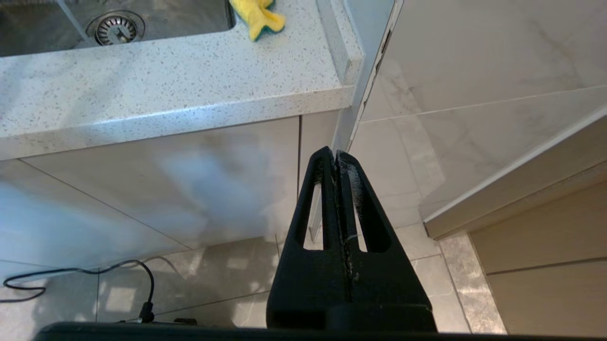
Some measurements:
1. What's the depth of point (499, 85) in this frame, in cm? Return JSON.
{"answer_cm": 32.9}
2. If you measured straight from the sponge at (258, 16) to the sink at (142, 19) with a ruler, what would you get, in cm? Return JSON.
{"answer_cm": 49.3}
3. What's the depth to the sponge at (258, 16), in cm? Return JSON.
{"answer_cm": 31.5}
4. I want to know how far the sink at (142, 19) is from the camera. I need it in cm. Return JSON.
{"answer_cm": 65.9}
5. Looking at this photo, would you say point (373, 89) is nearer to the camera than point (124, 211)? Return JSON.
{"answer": true}
